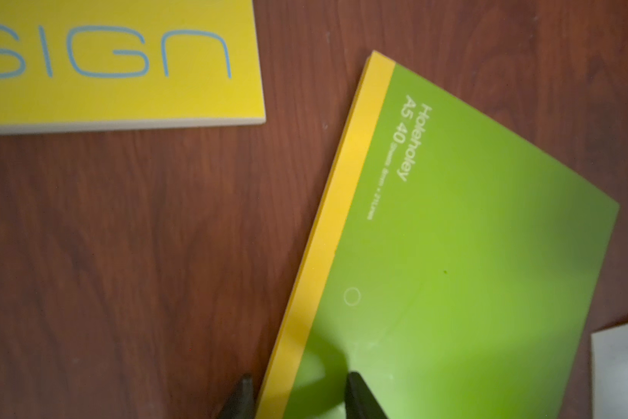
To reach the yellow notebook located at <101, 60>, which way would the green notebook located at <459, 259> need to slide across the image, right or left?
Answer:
Left.
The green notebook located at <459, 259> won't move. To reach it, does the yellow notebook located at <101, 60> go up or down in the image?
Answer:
Down.
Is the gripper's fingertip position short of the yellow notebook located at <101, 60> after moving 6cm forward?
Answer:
No.
